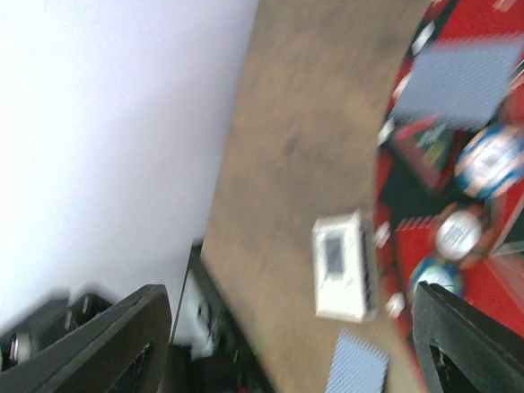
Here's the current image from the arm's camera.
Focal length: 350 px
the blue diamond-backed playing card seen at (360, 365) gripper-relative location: Right 2.6 inches, down 8.6 inches, forward 5.7 inches
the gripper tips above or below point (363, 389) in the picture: Above
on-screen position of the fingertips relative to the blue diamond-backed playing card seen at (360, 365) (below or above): Above
